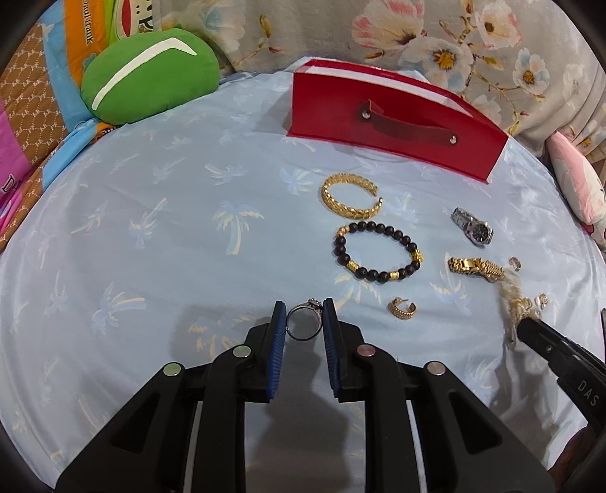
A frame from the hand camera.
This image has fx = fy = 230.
Query: Tell me the distance between the camera and the surface at (164, 144).
Result: 0.271 m
Query: Please tell me the depth of the surface at (424, 94) as seen from the camera.
Result: 0.384 m
Query: Need to know how much deeper the surface at (210, 207) is than the surface at (355, 423).
Result: 0.095 m
